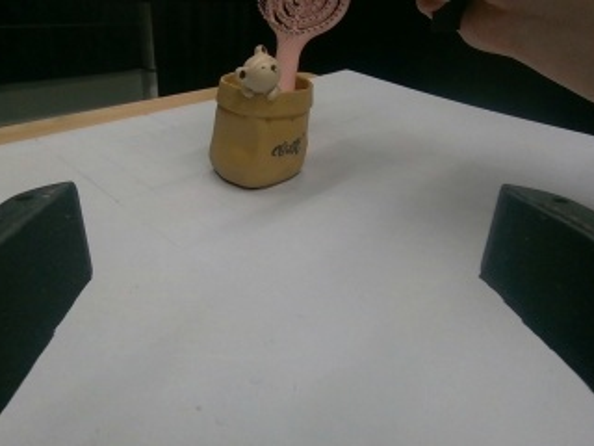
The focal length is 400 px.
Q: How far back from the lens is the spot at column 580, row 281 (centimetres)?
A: The depth is 7.1 cm.
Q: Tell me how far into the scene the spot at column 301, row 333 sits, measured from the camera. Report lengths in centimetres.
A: About 20.8 cm.
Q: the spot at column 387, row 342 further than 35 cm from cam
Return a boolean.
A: false
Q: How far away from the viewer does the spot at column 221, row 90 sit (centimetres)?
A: The camera is 30.1 cm from the spot at column 221, row 90.
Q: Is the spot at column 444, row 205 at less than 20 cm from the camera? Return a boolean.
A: false
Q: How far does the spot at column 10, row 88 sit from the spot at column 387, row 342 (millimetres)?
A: Approximately 1752 mm.
